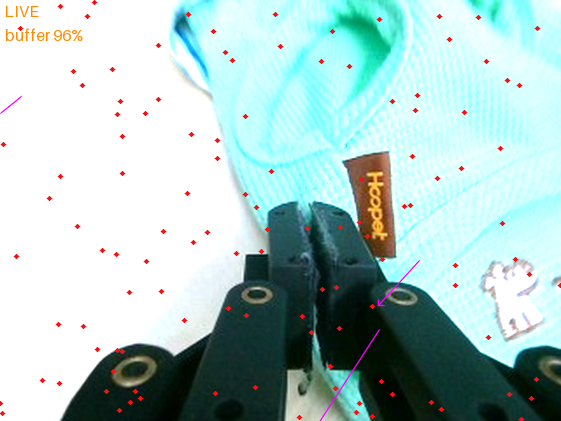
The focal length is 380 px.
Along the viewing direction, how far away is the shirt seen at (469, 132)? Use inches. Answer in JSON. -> {"answer_in": 4.8}
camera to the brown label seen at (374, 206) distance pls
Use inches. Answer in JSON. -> {"answer_in": 4.1}
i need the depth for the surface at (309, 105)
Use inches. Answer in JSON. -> {"answer_in": 4.8}
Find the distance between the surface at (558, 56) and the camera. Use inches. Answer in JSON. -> {"answer_in": 5.8}
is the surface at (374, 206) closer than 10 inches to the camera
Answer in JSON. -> {"answer": true}
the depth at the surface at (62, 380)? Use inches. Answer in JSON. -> {"answer_in": 4.4}
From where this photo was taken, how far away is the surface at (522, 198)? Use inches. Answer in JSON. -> {"answer_in": 4.5}
